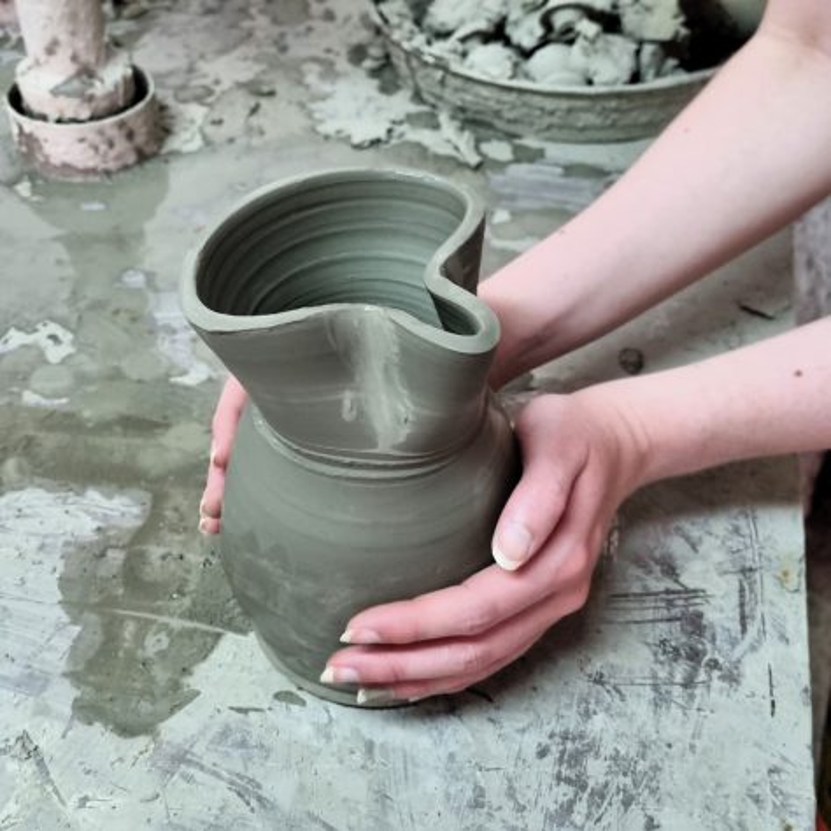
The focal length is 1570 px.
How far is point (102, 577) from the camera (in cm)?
77.7
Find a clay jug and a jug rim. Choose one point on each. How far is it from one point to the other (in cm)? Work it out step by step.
Clay jug: pixel (351, 402), depth ≈ 61.6 cm
Jug rim: pixel (395, 314), depth ≈ 59.0 cm
Gap across the image ≈ 3.7 cm
Depth gap = 61.6 − 59.0 = 2.6 cm
Distance = √(gap across the image² + depth gap²) = √(3.7² + 2.6²) = 4.5 cm
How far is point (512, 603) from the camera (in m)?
0.66
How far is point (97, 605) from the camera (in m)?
0.76
